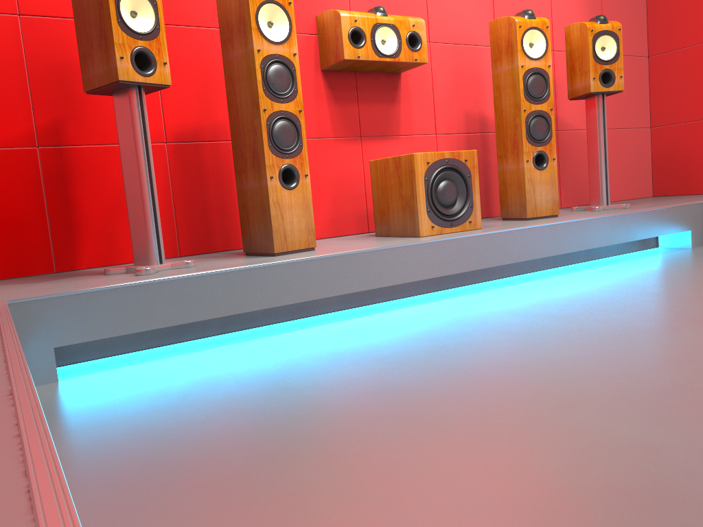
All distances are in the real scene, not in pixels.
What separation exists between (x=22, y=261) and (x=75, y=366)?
713 millimetres

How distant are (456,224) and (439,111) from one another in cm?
97

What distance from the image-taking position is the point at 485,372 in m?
1.48

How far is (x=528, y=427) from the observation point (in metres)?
1.13

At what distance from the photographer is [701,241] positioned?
3417 millimetres

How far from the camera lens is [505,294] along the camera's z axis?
2492 millimetres

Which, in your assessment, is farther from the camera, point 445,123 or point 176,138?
point 445,123

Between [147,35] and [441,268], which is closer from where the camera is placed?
[147,35]

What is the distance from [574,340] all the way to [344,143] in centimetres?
175

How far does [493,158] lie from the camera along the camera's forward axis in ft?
11.9

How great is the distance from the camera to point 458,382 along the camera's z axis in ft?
4.67

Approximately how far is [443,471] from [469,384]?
1.44 ft

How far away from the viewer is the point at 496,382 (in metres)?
1.40

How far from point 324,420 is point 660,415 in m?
0.64

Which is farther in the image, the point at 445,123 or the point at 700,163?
the point at 700,163

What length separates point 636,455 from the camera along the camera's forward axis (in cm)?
98

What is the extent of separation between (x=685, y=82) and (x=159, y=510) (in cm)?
444

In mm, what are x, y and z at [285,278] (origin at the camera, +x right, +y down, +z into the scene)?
(-226, 51, 2098)

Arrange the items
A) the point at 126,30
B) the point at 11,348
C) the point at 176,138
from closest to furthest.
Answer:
the point at 11,348, the point at 126,30, the point at 176,138

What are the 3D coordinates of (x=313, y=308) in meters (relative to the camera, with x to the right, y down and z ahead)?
(-0.15, 0.18, 2.38)

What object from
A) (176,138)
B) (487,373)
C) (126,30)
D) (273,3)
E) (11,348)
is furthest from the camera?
(176,138)

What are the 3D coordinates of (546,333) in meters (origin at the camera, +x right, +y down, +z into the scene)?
(0.58, 0.21, 1.81)

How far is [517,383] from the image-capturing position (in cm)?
138
